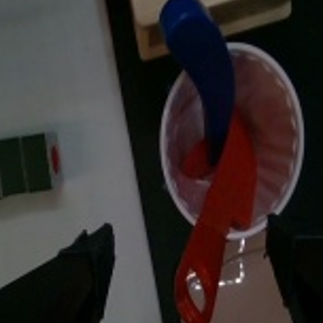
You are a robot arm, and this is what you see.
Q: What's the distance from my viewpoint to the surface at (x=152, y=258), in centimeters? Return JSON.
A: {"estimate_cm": 34.9}
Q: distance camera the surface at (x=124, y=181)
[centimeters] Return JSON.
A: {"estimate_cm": 34.6}
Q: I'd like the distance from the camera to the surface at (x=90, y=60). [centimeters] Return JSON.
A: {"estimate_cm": 34.0}
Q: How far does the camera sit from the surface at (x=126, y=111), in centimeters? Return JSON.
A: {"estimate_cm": 34.4}
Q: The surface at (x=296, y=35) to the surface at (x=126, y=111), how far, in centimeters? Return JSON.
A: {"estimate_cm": 18.5}
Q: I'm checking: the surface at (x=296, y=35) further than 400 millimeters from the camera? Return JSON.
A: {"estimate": false}
